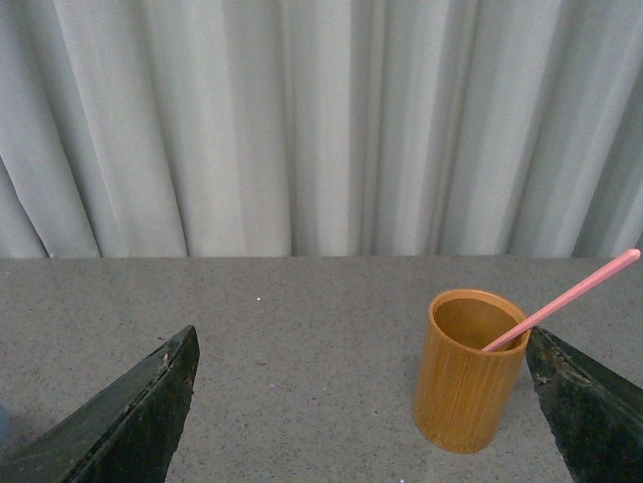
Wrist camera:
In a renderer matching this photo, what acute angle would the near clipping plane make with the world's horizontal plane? ~60 degrees
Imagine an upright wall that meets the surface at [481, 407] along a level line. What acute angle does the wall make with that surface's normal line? ~88 degrees
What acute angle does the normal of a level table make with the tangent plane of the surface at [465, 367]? ~1 degree
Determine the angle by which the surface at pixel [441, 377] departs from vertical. ~1 degree
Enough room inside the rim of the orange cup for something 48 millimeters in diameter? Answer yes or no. yes
